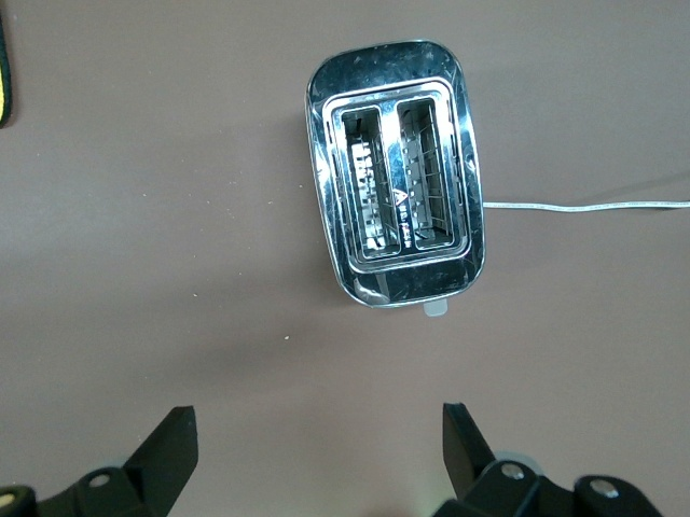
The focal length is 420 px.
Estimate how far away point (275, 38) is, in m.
0.544
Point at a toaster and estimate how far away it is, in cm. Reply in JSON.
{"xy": [396, 172], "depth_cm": 39.0}
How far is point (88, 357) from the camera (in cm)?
61.0
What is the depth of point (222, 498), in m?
0.646
